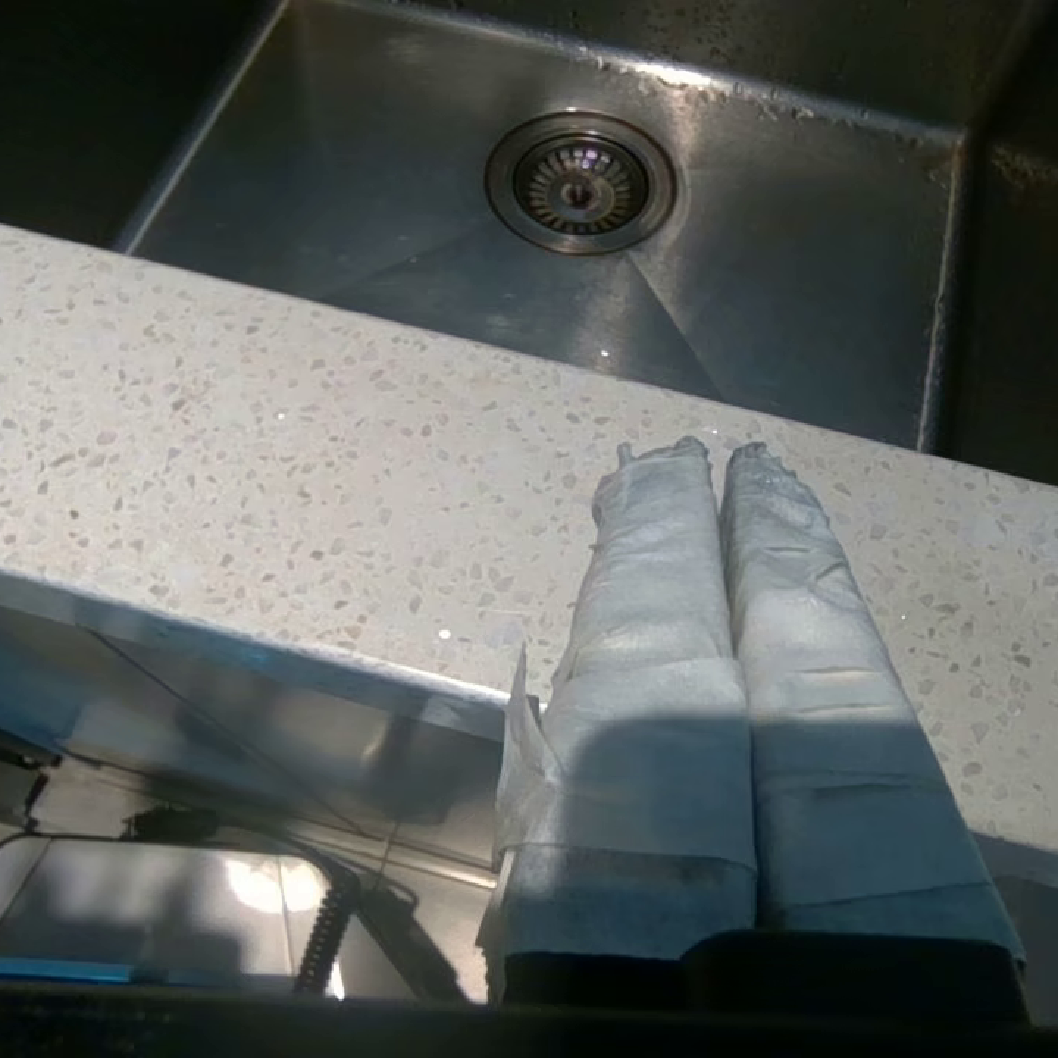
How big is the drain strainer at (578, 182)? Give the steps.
Real span ~ 12.1 cm
Opposite edges: (487, 182), (672, 182)
Span in pixels = 672 - 487 = 185 px
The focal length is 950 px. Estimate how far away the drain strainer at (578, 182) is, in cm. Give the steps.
Distance from the camera = focal length * real span / span in pixels = 950 * 12.1 / 185 = 62.1 cm
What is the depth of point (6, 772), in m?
0.908
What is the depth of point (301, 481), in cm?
25.1
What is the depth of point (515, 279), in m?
0.580
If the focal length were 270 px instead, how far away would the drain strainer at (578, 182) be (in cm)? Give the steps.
Distance from the camera = focal length * real span / span in pixels = 270 * 12.1 / 185 = 17.7 cm
